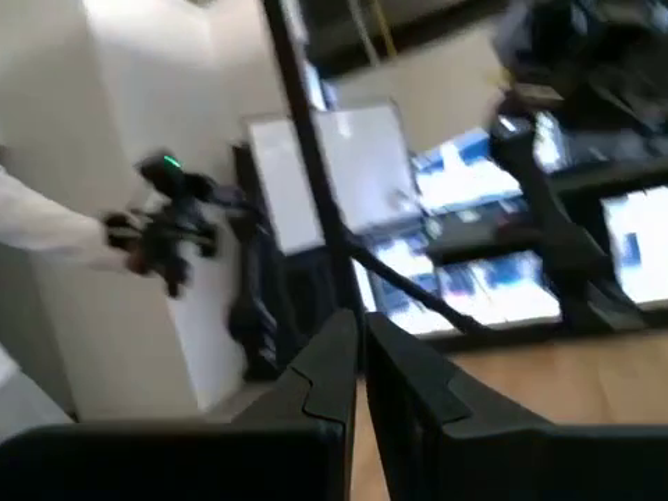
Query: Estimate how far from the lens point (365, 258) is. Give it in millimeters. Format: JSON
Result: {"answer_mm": 810}
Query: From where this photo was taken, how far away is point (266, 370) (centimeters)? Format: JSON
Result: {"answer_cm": 94.9}
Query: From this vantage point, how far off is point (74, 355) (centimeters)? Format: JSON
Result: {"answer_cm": 290.8}
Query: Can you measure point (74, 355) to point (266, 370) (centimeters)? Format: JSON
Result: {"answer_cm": 255.7}
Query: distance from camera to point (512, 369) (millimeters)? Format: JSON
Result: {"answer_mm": 657}
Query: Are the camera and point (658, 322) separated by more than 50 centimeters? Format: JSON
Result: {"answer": true}
